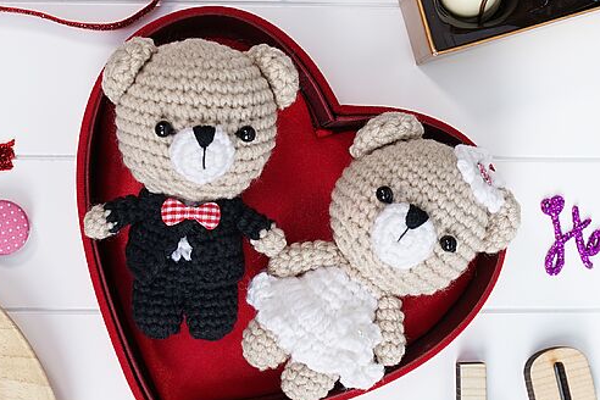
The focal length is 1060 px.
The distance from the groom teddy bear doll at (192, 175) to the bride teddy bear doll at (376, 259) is 7.7 cm.
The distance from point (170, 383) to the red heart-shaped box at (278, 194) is 9.2 cm.
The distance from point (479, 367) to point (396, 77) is 13.5 cm.
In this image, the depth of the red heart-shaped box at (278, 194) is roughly 44.5 cm.
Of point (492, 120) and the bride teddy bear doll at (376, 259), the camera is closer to the bride teddy bear doll at (376, 259).
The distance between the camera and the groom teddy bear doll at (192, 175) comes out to 38.6 cm.
